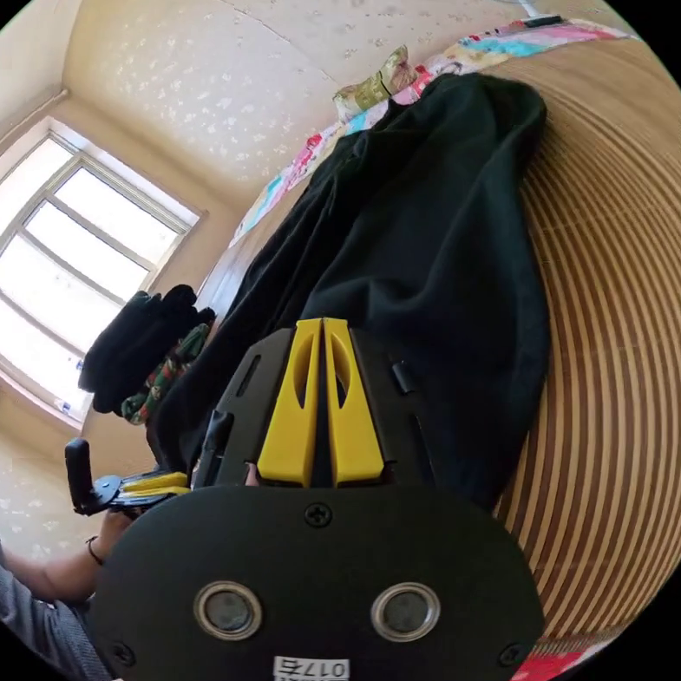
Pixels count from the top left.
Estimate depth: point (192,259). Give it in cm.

The picture puts point (192,259) at a depth of 137.6 cm.

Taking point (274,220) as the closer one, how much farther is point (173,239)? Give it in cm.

Subtracting the depth of point (274,220) from that of point (173,239) gives 84.6 cm.

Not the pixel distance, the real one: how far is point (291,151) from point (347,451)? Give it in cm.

Taking depth into account, point (291,151) and point (347,451) are 159.5 cm apart.

